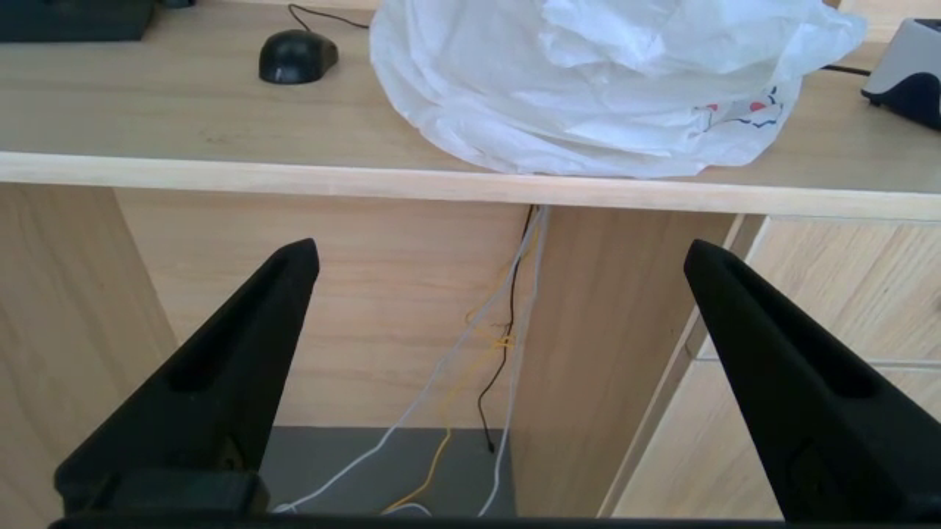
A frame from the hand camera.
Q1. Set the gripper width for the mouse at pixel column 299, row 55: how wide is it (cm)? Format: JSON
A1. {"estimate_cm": 6.5}

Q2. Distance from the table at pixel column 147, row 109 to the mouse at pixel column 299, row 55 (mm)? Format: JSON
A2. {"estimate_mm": 120}

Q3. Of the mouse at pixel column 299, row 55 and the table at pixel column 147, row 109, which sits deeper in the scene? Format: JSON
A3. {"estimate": "mouse"}

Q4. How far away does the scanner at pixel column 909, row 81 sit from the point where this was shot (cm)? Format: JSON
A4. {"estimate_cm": 34.7}

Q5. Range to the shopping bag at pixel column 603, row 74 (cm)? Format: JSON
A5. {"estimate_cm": 21.9}

